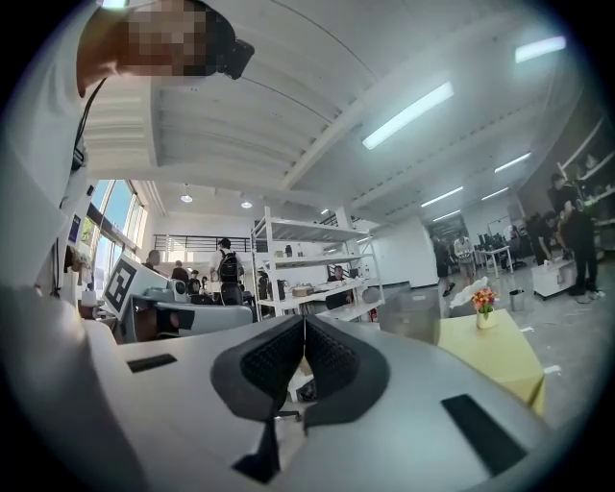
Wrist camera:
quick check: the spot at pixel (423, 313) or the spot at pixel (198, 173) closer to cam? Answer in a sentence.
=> Weighing the spot at pixel (423, 313) against the spot at pixel (198, 173) for camera distance, the nearer is the spot at pixel (423, 313).
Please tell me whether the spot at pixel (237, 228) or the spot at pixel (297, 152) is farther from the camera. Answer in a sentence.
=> Seen from the camera, of the spot at pixel (237, 228) and the spot at pixel (297, 152) the further one is the spot at pixel (237, 228).
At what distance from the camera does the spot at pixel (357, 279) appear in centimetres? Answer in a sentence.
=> The camera depth at the spot at pixel (357, 279) is 240cm.
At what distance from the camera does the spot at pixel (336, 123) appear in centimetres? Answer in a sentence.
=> The camera is separated from the spot at pixel (336, 123) by 144cm.
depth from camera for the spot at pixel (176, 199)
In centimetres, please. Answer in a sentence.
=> Judging by eye, the spot at pixel (176, 199) is 578cm from the camera.
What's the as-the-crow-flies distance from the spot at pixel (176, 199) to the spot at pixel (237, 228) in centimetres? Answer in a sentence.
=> The 3D distance between the spot at pixel (176, 199) and the spot at pixel (237, 228) comes to 368cm.
